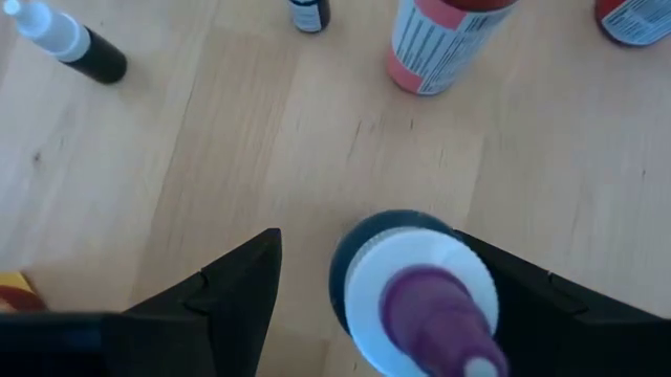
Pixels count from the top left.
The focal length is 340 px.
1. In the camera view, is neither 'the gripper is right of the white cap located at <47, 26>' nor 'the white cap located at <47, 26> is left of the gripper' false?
yes
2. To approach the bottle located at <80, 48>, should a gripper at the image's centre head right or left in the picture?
left
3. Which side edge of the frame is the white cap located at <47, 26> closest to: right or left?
left
